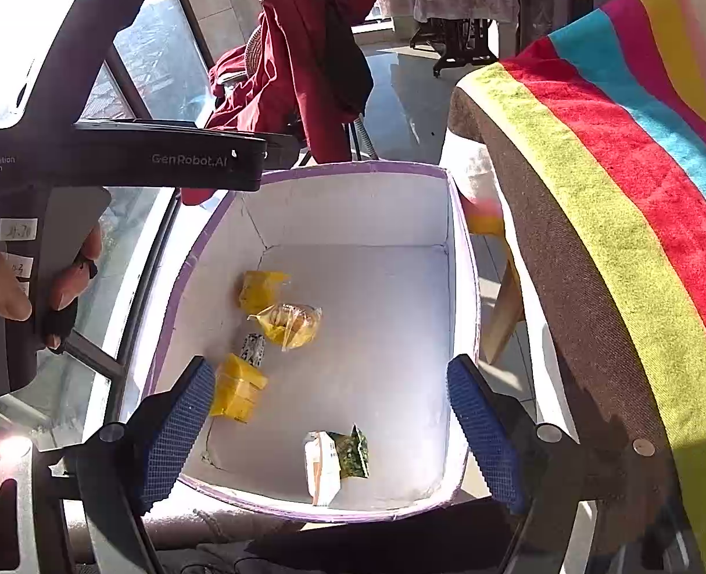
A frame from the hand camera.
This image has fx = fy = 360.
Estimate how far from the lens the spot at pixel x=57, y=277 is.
12.3 cm
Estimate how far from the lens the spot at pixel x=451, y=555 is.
17.9 cm
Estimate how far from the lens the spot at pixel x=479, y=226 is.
32.4 cm
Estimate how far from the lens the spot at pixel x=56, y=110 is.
7.9 cm
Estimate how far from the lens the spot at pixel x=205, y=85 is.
150.6 cm
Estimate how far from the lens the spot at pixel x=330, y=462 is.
27.9 cm
